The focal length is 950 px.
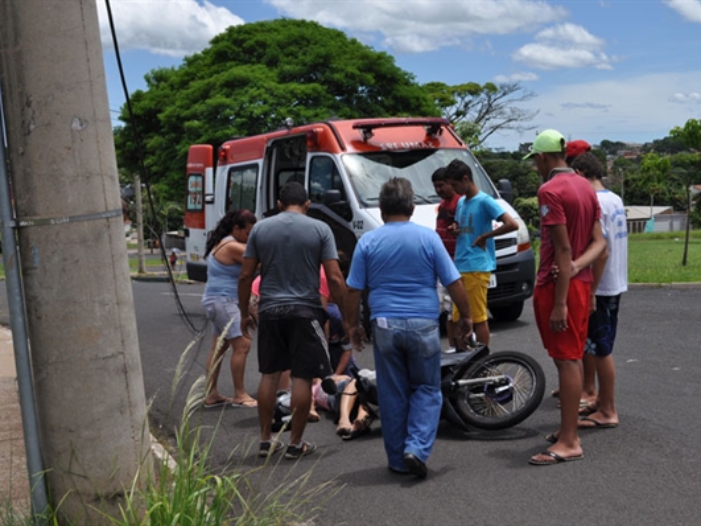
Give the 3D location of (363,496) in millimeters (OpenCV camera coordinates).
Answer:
(75, 1327, 5425)

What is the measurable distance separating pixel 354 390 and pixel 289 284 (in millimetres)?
1208

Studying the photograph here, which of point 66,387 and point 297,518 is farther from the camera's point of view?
point 297,518

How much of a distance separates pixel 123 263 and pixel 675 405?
479 centimetres

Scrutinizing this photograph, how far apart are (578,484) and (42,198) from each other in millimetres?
3349

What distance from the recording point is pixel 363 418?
22.5 feet

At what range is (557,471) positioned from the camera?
5655mm

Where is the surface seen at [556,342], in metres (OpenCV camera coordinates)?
(1.25, 0.48, 5.77)

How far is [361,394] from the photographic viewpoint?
6.73 meters

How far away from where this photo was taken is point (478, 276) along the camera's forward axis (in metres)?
8.39

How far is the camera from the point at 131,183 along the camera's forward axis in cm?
5867

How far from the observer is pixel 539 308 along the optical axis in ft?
19.2

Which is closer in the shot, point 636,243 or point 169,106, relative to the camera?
point 169,106

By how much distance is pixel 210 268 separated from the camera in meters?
8.20

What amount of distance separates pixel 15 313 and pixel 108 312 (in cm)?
41

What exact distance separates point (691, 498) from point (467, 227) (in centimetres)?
386

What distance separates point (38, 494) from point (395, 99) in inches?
1216

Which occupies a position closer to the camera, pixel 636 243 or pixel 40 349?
pixel 40 349

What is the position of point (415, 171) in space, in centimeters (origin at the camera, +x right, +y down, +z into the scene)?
(81, -115, 1196)

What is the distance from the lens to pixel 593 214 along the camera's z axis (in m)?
5.89

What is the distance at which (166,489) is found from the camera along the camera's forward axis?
157 inches

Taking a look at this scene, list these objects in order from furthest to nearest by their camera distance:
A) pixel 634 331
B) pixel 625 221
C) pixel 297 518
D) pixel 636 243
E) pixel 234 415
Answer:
pixel 636 243, pixel 634 331, pixel 234 415, pixel 625 221, pixel 297 518

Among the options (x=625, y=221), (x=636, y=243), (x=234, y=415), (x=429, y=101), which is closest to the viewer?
(x=625, y=221)
